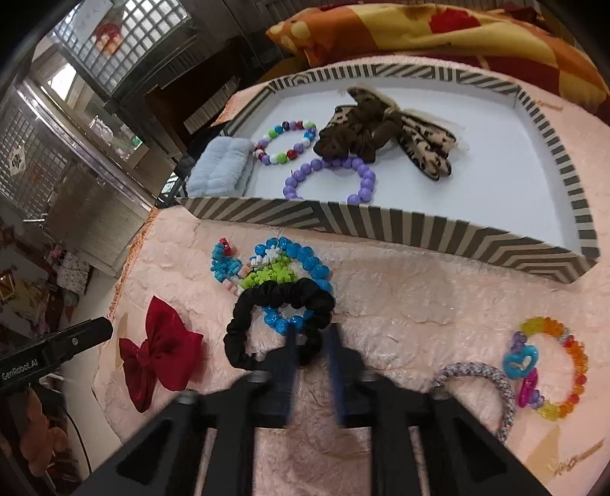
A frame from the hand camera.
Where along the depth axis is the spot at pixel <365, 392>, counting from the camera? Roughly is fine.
0.07 m

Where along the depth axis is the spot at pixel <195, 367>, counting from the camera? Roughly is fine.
0.15 m

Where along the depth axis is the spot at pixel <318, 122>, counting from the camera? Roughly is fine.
0.22 m

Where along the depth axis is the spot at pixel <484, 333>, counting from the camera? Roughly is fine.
0.10 m

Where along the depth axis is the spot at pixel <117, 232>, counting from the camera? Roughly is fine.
1.61 m

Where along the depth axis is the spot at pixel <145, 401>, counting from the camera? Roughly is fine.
0.15 m

